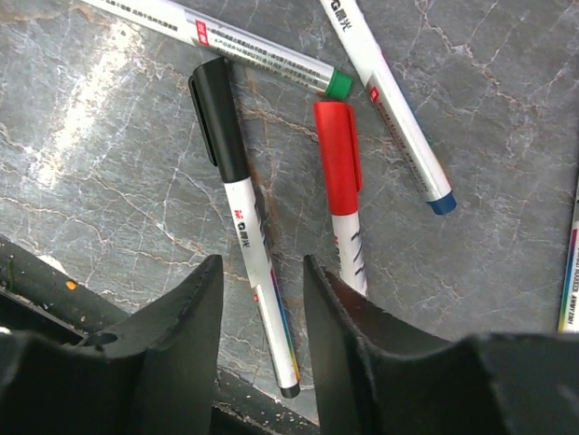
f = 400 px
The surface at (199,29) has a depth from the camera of 0.128 meters.
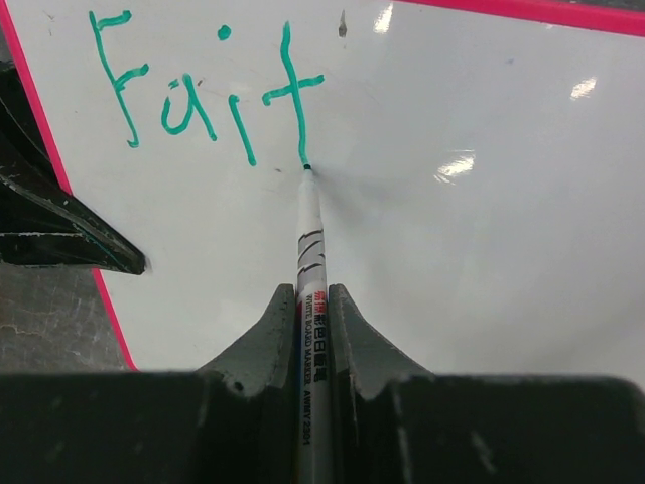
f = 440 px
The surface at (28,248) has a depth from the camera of 0.247 meters.
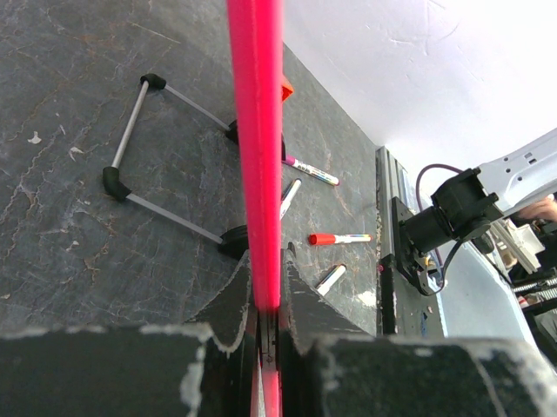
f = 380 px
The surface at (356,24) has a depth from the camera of 0.734 meters.
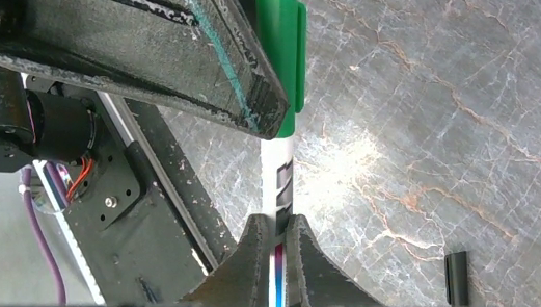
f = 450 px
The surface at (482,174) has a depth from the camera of 0.287 meters.
